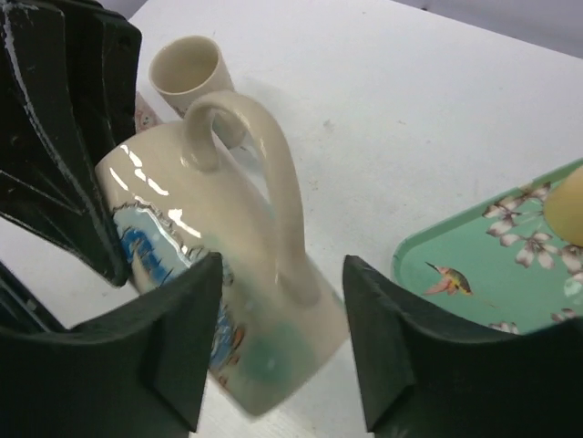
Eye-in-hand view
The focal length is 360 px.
<question>When packing items in order from the camera's right side to its left side, would the gripper be packed after the small cream cup at pixel (187, 68)?</question>
<answer>no</answer>
<question>If a depth cutoff kept only the closer of the mug at pixel (229, 275) and the small cream cup at pixel (187, 68), would the mug at pixel (229, 275) be cut out?</question>
<answer>no</answer>
<question>First claim: the small cream cup at pixel (187, 68) is not nearer the camera than the mug at pixel (229, 275). Second claim: the mug at pixel (229, 275) is not nearer the camera than the small cream cup at pixel (187, 68). Which is accurate, the first claim or the second claim?</question>
<answer>the first claim</answer>
